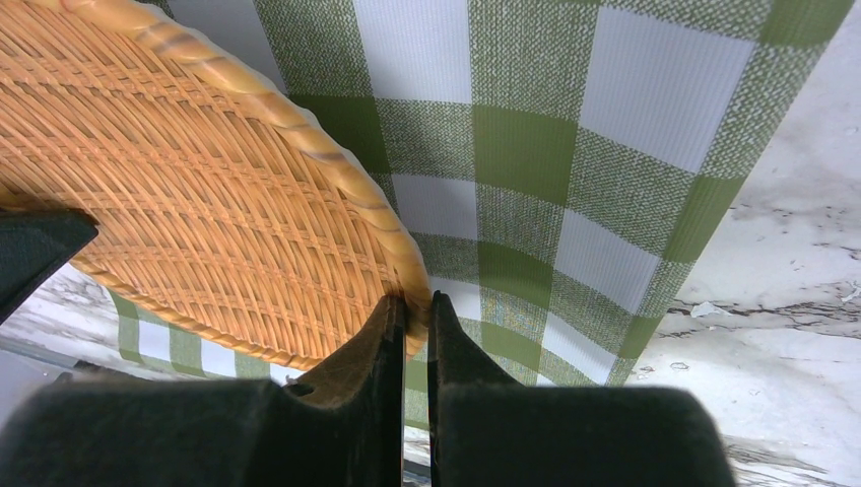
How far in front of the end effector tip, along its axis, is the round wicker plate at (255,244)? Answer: about 2 centimetres
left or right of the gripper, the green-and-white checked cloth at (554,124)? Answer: right
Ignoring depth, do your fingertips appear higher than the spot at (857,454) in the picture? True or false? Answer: true
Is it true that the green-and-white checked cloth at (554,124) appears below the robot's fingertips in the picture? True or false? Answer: false
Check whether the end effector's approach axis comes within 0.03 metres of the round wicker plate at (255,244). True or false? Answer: false
